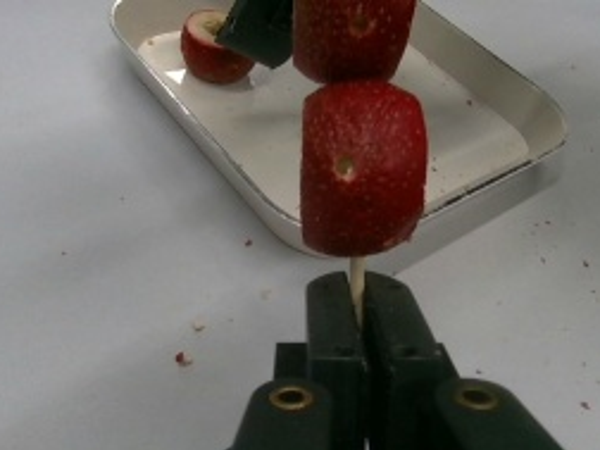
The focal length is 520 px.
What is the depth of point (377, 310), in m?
0.09
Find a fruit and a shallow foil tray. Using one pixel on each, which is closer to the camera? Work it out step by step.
Fruit: pixel (365, 125), depth ≈ 7.9 cm
Shallow foil tray: pixel (494, 120), depth ≈ 23.2 cm
Depths: 7.9 < 23.2
Closer: fruit
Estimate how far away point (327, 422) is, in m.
0.07
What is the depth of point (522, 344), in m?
0.16
